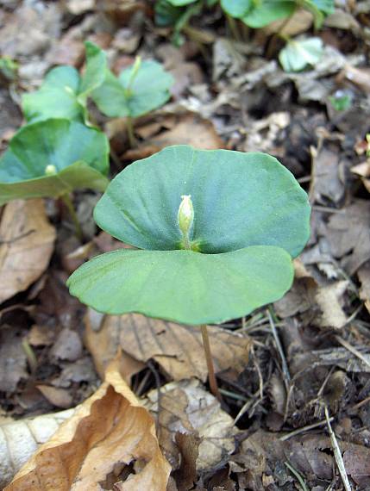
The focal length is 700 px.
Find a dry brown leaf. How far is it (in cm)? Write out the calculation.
Location: (166, 344)
Edges: (86, 333), (247, 356)
Apparent size = √((247 − 86)² + (356 − 333)²) = 163 px
Physical size ≈ 4.1 cm
Distance = focal length × physical size / apparent size = 700 × 4.1 / 163 = 17.6 cm
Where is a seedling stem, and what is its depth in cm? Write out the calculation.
Location: (186, 245)
Edges: (181, 196), (219, 400)
Apparent size = √((219 − 181)² + (400 − 196)²) = 208 px
Physical size ≈ 4.1 cm
Distance = focal length × physical size / apparent size = 700 × 4.1 / 208 = 13.8 cm
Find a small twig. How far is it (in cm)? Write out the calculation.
Location: (337, 454)
Edges: (325, 406), (348, 490)
Apparent size = √((348 − 325)² + (490 − 406)²) = 87 px
Physical size ≈ 1.9 cm
Distance = focal length × physical size / apparent size = 700 × 1.9 / 87 = 15.3 cm
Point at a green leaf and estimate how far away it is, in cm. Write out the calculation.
Location: (183, 282)
Edges: (69, 286), (291, 279)
Apparent size = √((291 − 69)² + (286 − 279)²) = 222 px
Physical size ≈ 4.1 cm
Distance = focal length × physical size / apparent size = 700 × 4.1 / 222 = 12.9 cm
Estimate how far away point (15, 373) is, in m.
0.18
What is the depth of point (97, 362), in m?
0.18
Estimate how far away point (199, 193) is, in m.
0.15
